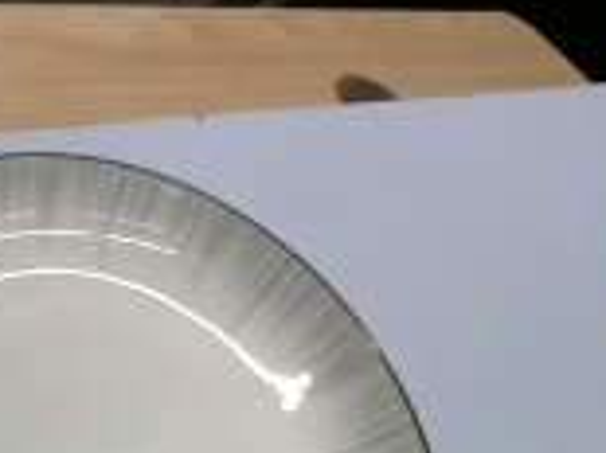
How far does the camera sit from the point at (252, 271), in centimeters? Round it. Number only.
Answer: 28
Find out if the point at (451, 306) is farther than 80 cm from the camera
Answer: No.
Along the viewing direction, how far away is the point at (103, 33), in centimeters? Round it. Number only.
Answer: 41
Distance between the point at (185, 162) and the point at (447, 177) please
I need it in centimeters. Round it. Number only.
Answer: 15
